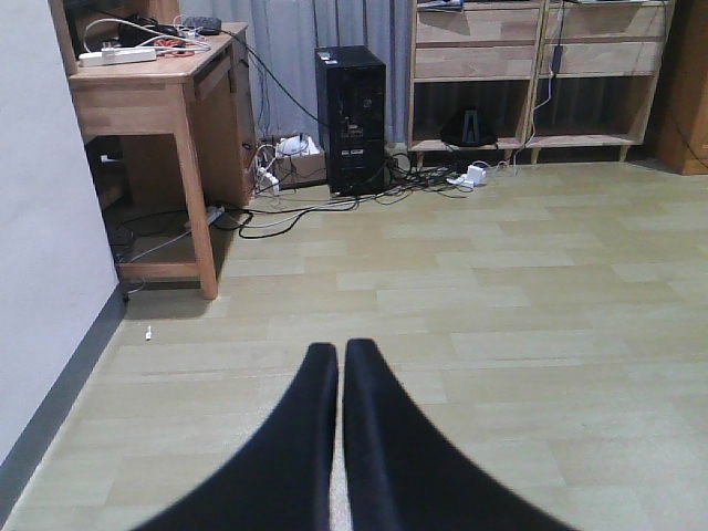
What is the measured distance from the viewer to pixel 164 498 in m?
1.152

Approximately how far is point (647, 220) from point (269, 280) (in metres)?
1.555

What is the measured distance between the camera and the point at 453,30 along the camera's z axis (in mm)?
2529

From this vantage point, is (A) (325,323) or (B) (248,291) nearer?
(A) (325,323)

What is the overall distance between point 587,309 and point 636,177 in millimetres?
1273

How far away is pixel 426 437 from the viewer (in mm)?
81

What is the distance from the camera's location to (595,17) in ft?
8.208

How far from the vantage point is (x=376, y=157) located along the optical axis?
8.163ft

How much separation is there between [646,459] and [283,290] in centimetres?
111.7

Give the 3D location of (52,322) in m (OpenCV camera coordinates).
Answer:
(-0.686, 0.189, 1.310)

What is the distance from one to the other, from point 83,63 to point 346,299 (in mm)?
1046

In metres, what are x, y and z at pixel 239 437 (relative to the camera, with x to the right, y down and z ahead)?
(-0.240, 0.456, 1.290)

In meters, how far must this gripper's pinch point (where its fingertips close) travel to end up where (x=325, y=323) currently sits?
1.570

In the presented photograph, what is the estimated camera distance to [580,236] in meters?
2.158

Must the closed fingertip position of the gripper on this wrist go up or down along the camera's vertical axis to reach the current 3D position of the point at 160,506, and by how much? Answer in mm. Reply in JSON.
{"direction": "down", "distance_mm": 510}

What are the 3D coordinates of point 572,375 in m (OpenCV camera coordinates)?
(0.605, 0.349, 1.452)

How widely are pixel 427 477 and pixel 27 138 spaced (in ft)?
4.518

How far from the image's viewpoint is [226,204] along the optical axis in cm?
246.5

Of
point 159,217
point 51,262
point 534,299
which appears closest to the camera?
point 51,262

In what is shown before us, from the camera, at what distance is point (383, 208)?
2426 millimetres

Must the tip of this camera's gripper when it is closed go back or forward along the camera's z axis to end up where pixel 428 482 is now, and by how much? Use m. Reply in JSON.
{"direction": "back", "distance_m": 0.052}

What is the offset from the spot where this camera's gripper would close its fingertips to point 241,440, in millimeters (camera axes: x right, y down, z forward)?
(-233, 430, 1159)

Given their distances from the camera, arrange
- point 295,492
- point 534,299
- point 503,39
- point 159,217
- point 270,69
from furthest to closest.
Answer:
point 270,69, point 503,39, point 159,217, point 534,299, point 295,492

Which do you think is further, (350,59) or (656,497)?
(350,59)

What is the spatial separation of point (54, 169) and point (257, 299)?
0.721m

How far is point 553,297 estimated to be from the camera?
5.843 ft

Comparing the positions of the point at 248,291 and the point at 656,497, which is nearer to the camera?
the point at 656,497
